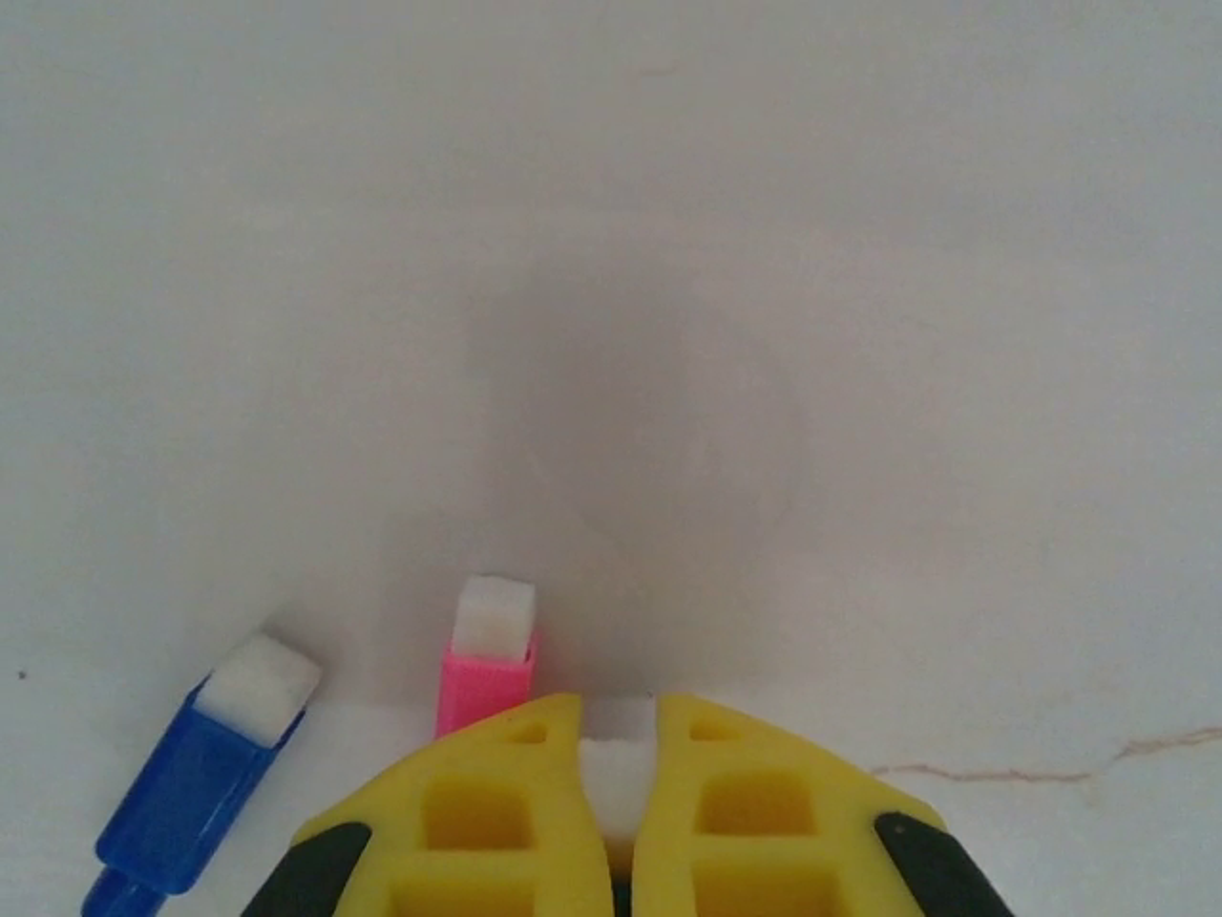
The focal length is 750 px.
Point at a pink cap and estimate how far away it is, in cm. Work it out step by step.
Location: (482, 688)
Endpoints: (442, 690), (532, 680)
Size in the image = √((532 - 442)² + (690 - 680)²) = 91 px
Actual size ≈ 1.1 cm
Depth = focal length · actual size / size in the image = 750 · 1.1 / 91 = 9.1 cm
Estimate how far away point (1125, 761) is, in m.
0.109
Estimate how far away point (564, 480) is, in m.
0.098
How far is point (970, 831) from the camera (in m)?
0.109
